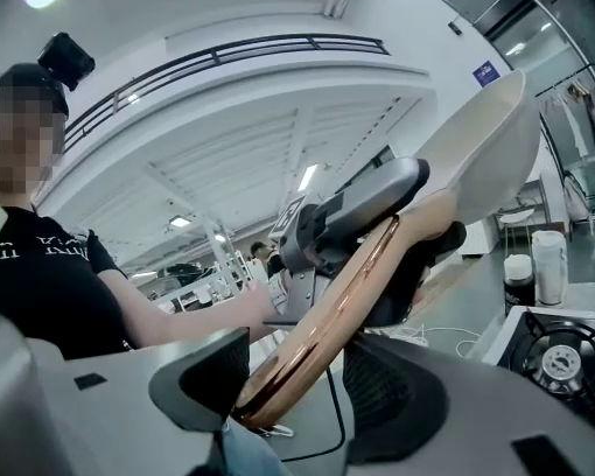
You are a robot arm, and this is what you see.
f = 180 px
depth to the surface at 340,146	3.3 m.
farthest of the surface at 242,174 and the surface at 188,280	The surface at 242,174.
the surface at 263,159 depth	2.7 m.
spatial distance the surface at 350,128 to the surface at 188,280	3.3 m.
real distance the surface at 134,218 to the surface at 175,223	0.7 m.
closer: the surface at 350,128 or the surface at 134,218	The surface at 134,218.
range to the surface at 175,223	2.5 m.
